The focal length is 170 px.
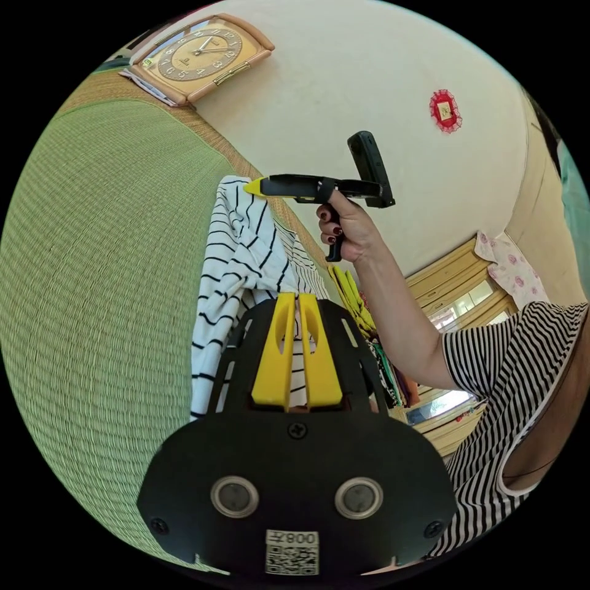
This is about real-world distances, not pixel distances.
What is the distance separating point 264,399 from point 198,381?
2.71 inches

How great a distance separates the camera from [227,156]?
0.360m

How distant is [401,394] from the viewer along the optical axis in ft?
2.148

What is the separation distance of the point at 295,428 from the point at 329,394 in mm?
20

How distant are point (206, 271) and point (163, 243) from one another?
0.052 m

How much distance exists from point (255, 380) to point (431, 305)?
173.6 centimetres

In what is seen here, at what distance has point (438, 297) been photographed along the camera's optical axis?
1265 mm

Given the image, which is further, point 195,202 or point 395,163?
point 395,163

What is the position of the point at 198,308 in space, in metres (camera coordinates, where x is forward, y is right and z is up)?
(0.135, -0.085, -0.007)

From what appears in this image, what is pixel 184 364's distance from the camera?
102 millimetres

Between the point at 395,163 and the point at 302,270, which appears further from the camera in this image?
the point at 395,163

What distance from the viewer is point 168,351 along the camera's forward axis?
3.78 inches

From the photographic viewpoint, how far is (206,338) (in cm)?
12.5

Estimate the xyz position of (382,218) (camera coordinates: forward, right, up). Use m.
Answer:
(0.894, 0.513, 0.488)

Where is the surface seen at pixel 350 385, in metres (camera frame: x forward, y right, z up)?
(0.065, 0.022, -0.036)

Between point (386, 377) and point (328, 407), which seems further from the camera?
point (386, 377)

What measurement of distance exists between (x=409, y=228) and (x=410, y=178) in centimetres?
39.7

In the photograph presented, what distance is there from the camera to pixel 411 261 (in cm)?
133.1

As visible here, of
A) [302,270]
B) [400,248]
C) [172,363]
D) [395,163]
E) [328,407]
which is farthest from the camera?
[400,248]

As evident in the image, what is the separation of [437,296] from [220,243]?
1.758 m

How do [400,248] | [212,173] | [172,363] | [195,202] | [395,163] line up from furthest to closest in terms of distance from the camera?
[400,248] > [395,163] > [212,173] > [195,202] > [172,363]

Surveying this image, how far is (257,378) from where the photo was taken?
0.068 m

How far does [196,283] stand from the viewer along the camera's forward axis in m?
0.145
